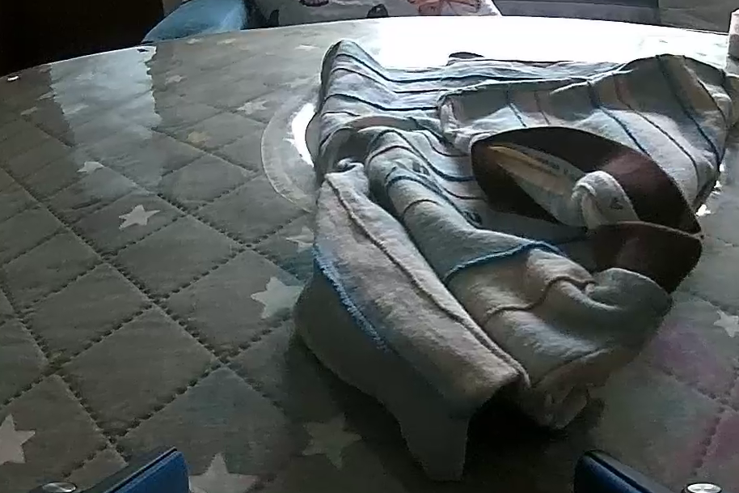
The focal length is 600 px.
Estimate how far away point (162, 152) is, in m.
0.387
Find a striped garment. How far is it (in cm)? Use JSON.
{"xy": [456, 231], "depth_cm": 21.8}
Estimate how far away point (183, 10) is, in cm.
140.6
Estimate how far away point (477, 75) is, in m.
0.470
